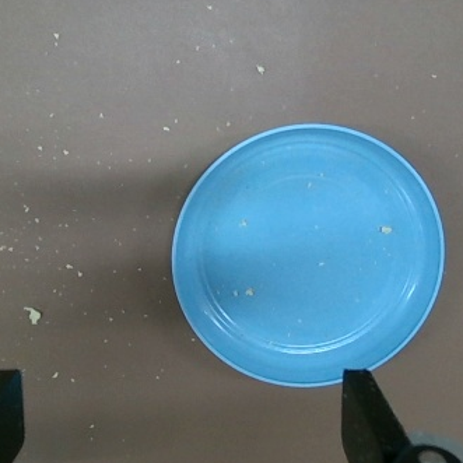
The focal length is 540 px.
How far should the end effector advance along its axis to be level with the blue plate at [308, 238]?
Approx. 24.7 cm.
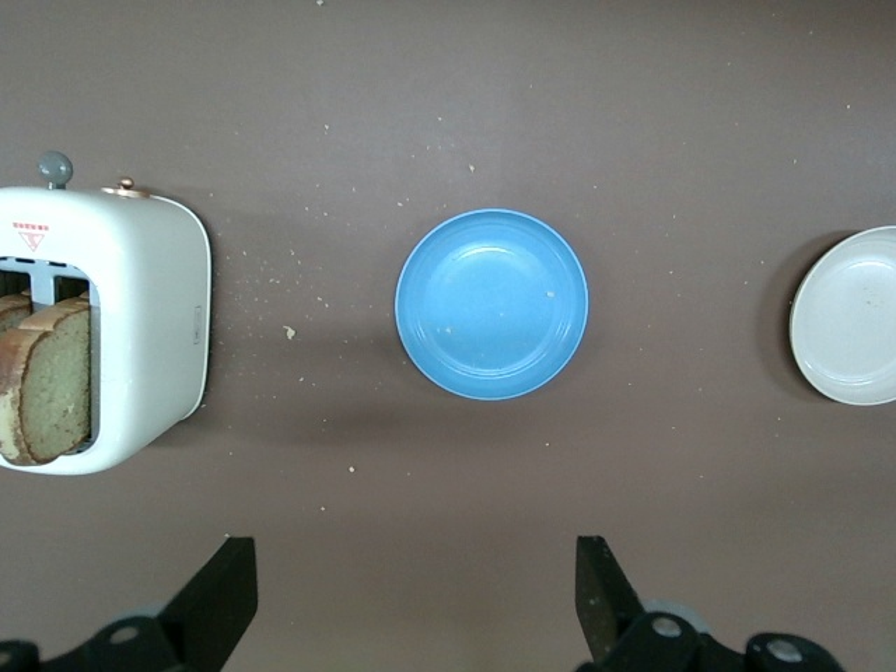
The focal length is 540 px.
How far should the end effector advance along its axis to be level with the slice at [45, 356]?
Approx. 19.7 cm.
